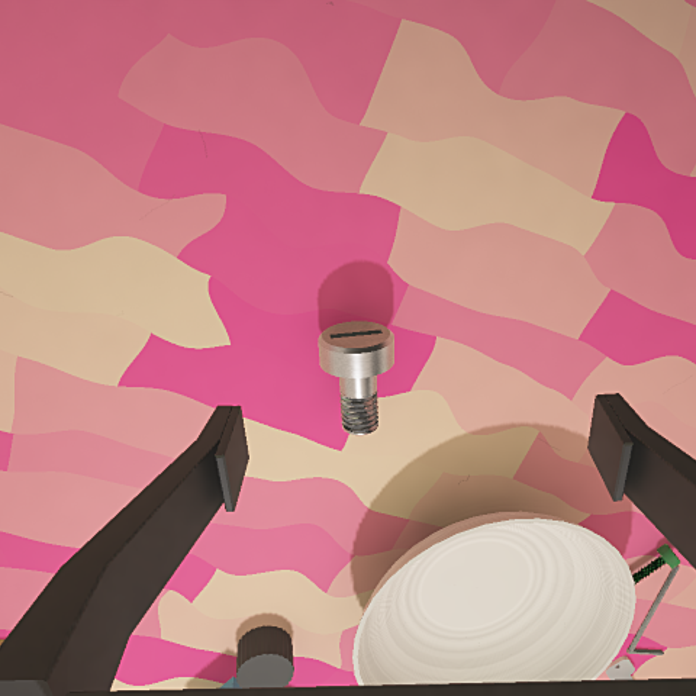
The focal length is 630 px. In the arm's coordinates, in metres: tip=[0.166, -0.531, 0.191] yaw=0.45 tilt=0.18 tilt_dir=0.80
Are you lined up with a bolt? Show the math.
Bolt: pixel (357, 367)
Going straight down, the gripper lands at: (345, 266)
Gap right in the image ≈ -0.001 m
Gap up in the image ≈ -0.038 m
Image right, in the arm's axes = (cos(yaw), sin(yaw)) = (cos(0.45), sin(0.45)) = (0.900, 0.435)
Image up, in the arm's axes = (-sin(yaw), cos(yaw)) = (-0.435, 0.900)
Move = gap right × image right + gap up × image up = -0.001 × (0.900, 0.435) + (-0.038) × (-0.435, 0.900) = (0.016, -0.035) m
Goal = tip + move = (0.166, -0.531) + (0.016, -0.035) = (0.182, -0.566) m
Length of the move = √(0.016² + (-0.035)²) = 0.038 m
Lined up (within 0.02 m)? 0.038 ≥ 0.02, so no
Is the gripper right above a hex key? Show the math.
Hex key: pixel (648, 618)
Going straight down, the gripper lands at: (345, 266)
Gap right in the image ≈ 0.208 m
Gap up in the image ≈ -0.287 m
Image right, in the arm's axes = (cos(yaw), sin(yaw)) = (cos(0.45), sin(0.45)) = (0.900, 0.435)
Image up, in the arm's axes = (-sin(yaw), cos(yaw)) = (-0.435, 0.900)
Move = gap right × image right + gap up × image up = 0.208 × (0.900, 0.435) + (-0.287) × (-0.435, 0.900) = (0.312, -0.168) m
Goal = tip + move = (0.166, -0.531) + (0.312, -0.168) = (0.478, -0.699) m
Length of the move = √(0.312² + (-0.168)²) = 0.354 m
Lined up (within 0.02 m)? 0.354 ≥ 0.02, so no
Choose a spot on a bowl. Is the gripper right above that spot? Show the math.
Bowl: pixel (498, 605)
Going straight down, the gripper lands at: (345, 266)
Gap right in the image ≈ 0.091 m
Gap up in the image ≈ -0.247 m
Image right, in the arm's axes = (cos(yaw), sin(yaw)) = (cos(0.45), sin(0.45)) = (0.900, 0.435)
Image up, in the arm's axes = (-sin(yaw), cos(yaw)) = (-0.435, 0.900)
Move = gap right × image right + gap up × image up = 0.091 × (0.900, 0.435) + (-0.247) × (-0.435, 0.900) = (0.189, -0.183) m
Goal = tip + move = (0.166, -0.531) + (0.189, -0.183) = (0.355, -0.714) m
Length of the move = √(0.189² + (-0.183)²) = 0.263 m
Lined up (within 0.02 m)? 0.263 ≥ 0.02, so no
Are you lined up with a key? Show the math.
Key: pixel (619, 669)
Going straight down, the gripper lands at: (345, 266)
Gap right in the image ≈ 0.192 m
Gap up in the image ≈ -0.337 m
Image right, in the arm's axes = (cos(yaw), sin(yaw)) = (cos(0.45), sin(0.45)) = (0.900, 0.435)
Image up, in the arm's axes = (-sin(yaw), cos(yaw)) = (-0.435, 0.900)
Move = gap right × image right + gap up × image up = 0.192 × (0.900, 0.435) + (-0.337) × (-0.435, 0.900) = (0.319, -0.220) m
Goal = tip + move = (0.166, -0.531) + (0.319, -0.220) = (0.485, -0.751) m
Length of the move = √(0.319² + (-0.220)²) = 0.388 m
Lined up (within 0.02 m)? 0.388 ≥ 0.02, so no
